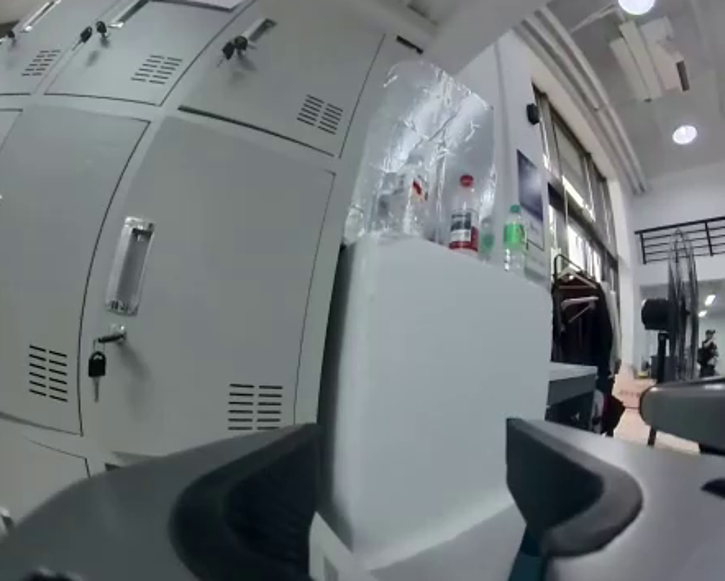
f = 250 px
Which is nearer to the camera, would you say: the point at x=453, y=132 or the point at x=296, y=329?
The point at x=296, y=329 is nearer.

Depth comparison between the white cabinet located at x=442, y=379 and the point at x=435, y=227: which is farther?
The point at x=435, y=227, by depth.

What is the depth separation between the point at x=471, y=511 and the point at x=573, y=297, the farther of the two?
My estimate is 976 millimeters.

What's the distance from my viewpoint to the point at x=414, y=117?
555 millimeters or so.

